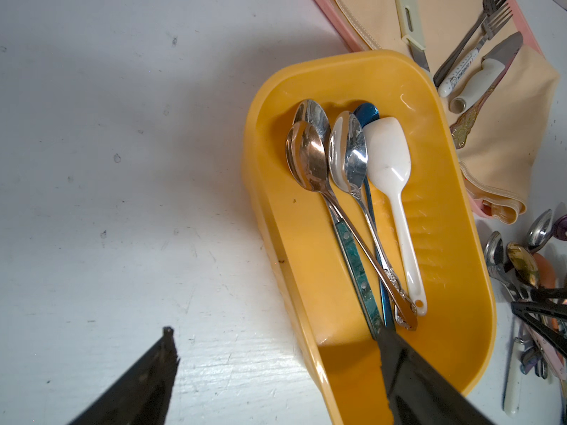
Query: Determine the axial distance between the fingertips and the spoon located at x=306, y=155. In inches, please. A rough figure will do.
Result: 5 inches.
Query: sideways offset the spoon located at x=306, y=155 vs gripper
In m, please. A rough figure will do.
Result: 0.02 metres right.
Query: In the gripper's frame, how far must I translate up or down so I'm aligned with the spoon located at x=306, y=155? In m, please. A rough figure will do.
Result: 0.04 metres up.
